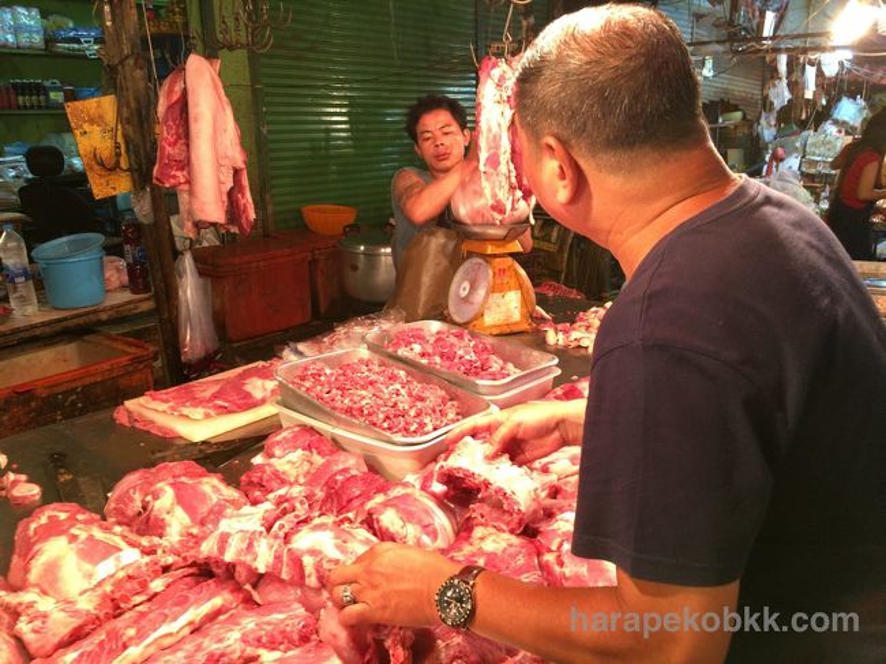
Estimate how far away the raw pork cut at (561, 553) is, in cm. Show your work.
Opposite edges: (540, 567), (615, 567)
Actual size ≈ 19.5 cm
Size in the image = 615 - 540 = 75 px
Focal length ≈ 670 px
Distance = focal length * actual size / size in the image = 670 * 19.5 / 75 = 174.2 cm
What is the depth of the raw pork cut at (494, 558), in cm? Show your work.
Opposite edges: (446, 553), (543, 579)
Actual size ≈ 27.4 cm
Size in the image = sqrt((543 - 446)^2 + (579 - 553)^2) = 100 px
Distance = focal length * actual size / size in the image = 670 * 27.4 / 100 = 183.6 cm
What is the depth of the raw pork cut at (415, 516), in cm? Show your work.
Opposite edges: (363, 512), (455, 530)
Actual size ≈ 26.4 cm
Size in the image = sqrt((455 - 363)^2 + (530 - 512)^2) = 94 px
Distance = focal length * actual size / size in the image = 670 * 26.4 / 94 = 188.2 cm
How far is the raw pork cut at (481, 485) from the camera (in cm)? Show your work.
Opposite edges: (441, 455), (538, 515)
Actual size ≈ 33.8 cm
Size in the image = sqrt((538 - 441)^2 + (515 - 455)^2) = 114 px
Distance = focal length * actual size / size in the image = 670 * 33.8 / 114 = 198.6 cm
